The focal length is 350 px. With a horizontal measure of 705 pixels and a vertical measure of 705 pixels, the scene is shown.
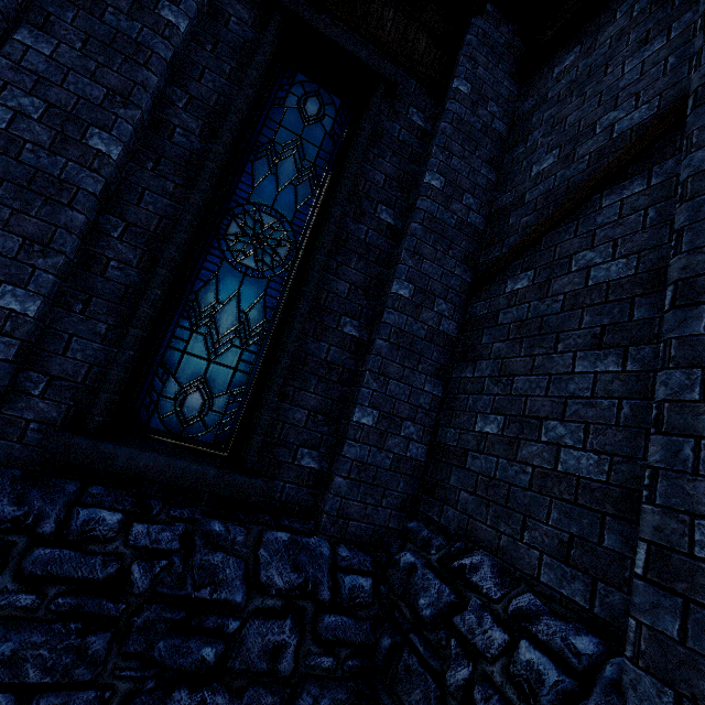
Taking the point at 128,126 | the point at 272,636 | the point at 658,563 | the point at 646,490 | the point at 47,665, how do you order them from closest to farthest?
the point at 658,563
the point at 646,490
the point at 47,665
the point at 272,636
the point at 128,126

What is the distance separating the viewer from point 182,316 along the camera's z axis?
3.64 m

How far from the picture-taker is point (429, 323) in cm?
409

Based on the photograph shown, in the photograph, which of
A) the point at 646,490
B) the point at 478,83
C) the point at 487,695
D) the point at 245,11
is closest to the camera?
the point at 646,490

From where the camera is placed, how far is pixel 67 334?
3.02 m

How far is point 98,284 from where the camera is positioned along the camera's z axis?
3141 mm

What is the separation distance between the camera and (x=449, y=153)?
4.44 meters

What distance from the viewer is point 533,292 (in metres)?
3.52

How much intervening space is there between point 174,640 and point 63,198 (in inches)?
139

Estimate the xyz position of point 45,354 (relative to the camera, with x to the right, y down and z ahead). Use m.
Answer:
(-2.57, 0.01, 2.96)

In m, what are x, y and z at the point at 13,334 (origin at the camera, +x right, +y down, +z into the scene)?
(-2.57, -0.14, 2.67)

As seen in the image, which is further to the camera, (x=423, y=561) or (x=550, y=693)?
(x=423, y=561)

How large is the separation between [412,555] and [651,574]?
75.0 inches

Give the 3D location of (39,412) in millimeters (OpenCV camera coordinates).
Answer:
(-2580, 494, 2902)

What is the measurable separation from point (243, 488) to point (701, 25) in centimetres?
515

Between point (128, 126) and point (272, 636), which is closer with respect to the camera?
point (272, 636)

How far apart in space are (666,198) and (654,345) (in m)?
1.18

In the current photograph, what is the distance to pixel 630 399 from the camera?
7.79ft

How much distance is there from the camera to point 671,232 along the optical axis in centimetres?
252

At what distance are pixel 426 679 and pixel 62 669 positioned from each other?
241 cm

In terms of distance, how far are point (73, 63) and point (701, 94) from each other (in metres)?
4.79

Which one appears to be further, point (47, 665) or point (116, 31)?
point (116, 31)

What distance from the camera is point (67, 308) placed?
3039 mm
